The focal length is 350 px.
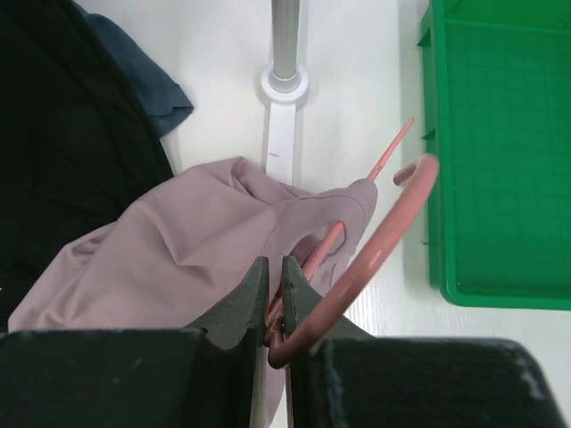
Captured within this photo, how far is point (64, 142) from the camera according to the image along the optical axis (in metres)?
0.34

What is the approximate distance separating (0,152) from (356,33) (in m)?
0.41

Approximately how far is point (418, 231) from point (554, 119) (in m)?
0.23

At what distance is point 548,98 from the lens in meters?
0.44

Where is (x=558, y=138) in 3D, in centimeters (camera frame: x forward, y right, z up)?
(42.8, 33.8, 9.7)

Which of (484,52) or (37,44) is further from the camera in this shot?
(484,52)

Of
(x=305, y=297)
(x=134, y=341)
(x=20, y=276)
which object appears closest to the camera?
(x=134, y=341)

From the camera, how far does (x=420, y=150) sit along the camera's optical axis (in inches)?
16.35

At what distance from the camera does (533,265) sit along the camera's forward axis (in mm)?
395

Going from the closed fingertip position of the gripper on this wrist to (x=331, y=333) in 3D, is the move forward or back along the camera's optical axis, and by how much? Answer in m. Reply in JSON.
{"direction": "back", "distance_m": 0.075}

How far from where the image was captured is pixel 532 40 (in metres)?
0.45

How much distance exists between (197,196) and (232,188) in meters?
0.04

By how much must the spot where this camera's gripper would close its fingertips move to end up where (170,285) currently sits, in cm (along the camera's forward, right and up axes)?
(18.0, -10.4, -4.5)

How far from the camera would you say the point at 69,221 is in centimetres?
33.0

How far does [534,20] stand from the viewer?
44.3cm

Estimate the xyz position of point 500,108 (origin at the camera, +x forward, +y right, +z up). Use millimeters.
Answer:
(432, 269, 136)

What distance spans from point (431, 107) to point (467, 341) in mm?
417

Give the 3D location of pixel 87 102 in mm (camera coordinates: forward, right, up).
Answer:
(335, -191, 111)

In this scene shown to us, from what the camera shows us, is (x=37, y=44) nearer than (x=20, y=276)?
Yes

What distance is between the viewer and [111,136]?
0.35m

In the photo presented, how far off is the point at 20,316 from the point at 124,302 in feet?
0.33

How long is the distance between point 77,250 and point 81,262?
1.3cm

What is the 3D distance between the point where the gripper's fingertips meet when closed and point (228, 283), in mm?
199

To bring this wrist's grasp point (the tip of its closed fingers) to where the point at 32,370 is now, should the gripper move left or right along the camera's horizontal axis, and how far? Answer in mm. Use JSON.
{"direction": "left", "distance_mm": 20}

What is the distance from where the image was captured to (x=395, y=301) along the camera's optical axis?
0.38 metres

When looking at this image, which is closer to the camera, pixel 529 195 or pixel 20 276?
pixel 20 276

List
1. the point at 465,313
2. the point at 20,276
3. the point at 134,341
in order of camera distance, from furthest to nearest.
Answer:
the point at 465,313 → the point at 20,276 → the point at 134,341
